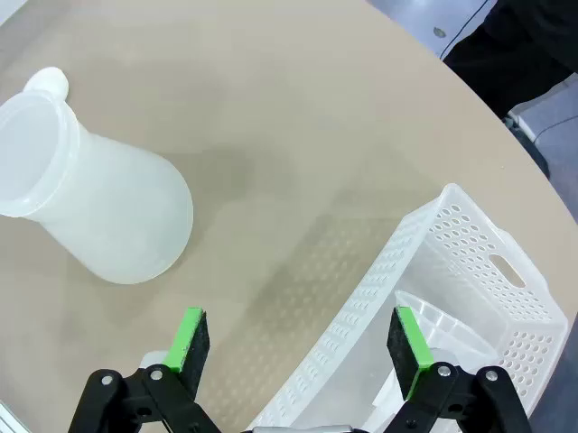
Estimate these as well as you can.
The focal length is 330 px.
1. how far behind the point at (187, 372), depth-wise, is the point at (353, 19)? [cm] Number only.
20.7
2. How far apart, point to point, are the point at (536, 350) and the point at (45, 391)? [cm] Number only.
47.3
3. So how far away from us is the point at (25, 156) in this picture? [cm] Number only.
8.4
4. The point at (45, 391) vs the point at (422, 58), which is nearer the lens?
point at (45, 391)
5. How much distance separates the camera from the point at (452, 269)? [cm] Number only.
28.7
